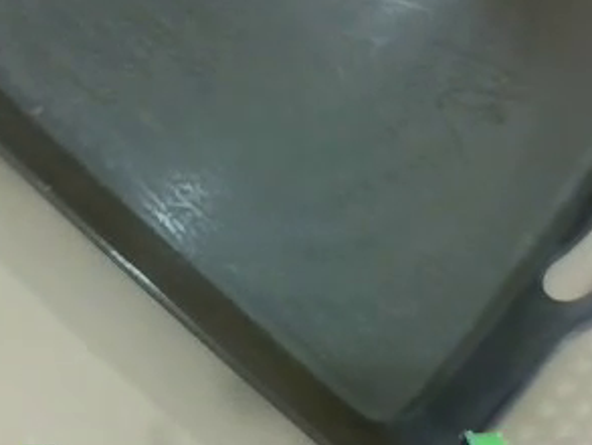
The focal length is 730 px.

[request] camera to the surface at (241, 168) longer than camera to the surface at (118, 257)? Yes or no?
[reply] Yes
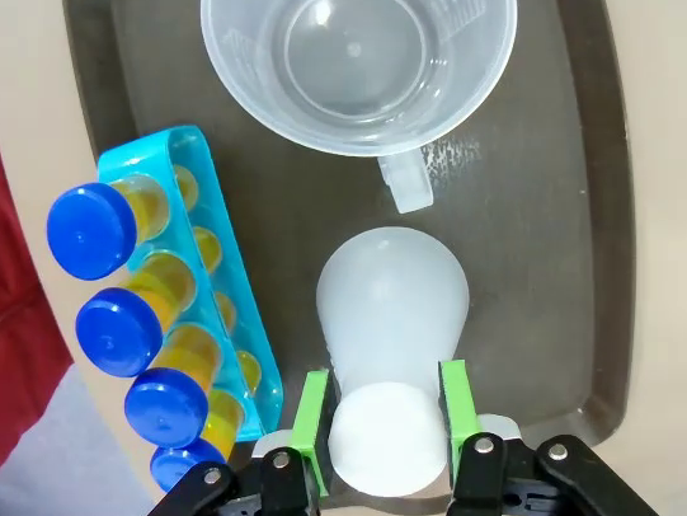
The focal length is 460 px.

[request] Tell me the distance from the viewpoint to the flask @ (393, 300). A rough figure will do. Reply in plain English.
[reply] From the lens, the flask @ (393, 300) is about 0.19 meters away.
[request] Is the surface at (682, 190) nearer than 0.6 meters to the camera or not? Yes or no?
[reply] Yes
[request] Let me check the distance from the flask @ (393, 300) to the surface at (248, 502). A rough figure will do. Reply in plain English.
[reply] The segment joining the flask @ (393, 300) and the surface at (248, 502) has a length of 0.11 meters.
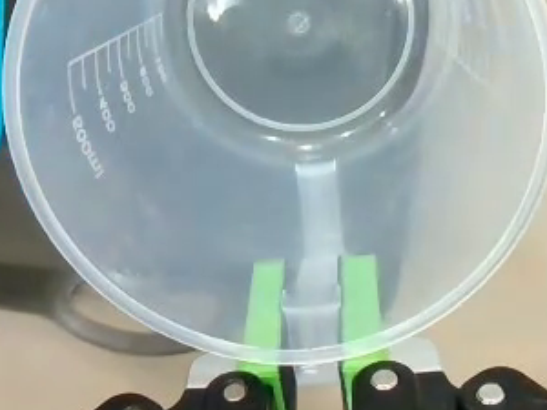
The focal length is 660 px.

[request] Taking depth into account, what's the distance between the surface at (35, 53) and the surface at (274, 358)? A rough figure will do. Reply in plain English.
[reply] In the real scene, the surface at (35, 53) and the surface at (274, 358) are separated by 0.07 meters, point to point.
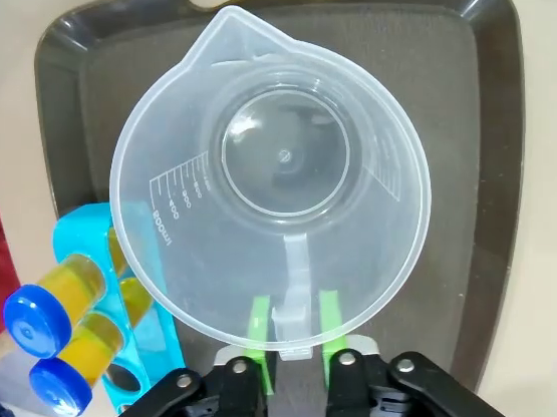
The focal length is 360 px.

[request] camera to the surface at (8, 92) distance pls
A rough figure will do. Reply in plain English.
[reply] The picture puts the surface at (8, 92) at a depth of 0.21 meters.
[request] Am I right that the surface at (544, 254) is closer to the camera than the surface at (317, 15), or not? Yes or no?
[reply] No
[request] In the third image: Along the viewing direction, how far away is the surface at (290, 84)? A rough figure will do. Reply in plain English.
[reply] Relative to the camera, the surface at (290, 84) sits at a depth of 0.20 meters.
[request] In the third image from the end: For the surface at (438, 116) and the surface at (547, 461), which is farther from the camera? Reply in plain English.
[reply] Checking the surface at (438, 116) against the surface at (547, 461), the farther from the camera turns out to be the surface at (438, 116).
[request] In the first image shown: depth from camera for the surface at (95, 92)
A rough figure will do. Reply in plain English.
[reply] Looking through the camera, the surface at (95, 92) is about 0.28 meters away.
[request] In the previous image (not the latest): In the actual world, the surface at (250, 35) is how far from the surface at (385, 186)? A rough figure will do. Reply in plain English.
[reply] The straight-line distance between the surface at (250, 35) and the surface at (385, 186) is 0.06 meters.
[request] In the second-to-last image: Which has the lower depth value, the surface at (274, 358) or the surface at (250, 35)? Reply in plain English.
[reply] Between the surface at (274, 358) and the surface at (250, 35), the one more in the foreground is the surface at (274, 358).
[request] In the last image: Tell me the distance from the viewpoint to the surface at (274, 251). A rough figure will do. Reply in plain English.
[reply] The surface at (274, 251) lies at roughly 0.18 meters from the camera.
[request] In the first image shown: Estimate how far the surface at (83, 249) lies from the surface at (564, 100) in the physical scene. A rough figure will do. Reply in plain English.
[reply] The vector from the surface at (564, 100) to the surface at (83, 249) has a length of 0.21 meters.
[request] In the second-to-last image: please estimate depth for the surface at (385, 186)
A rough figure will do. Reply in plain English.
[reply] The range from the camera to the surface at (385, 186) is 0.16 meters.
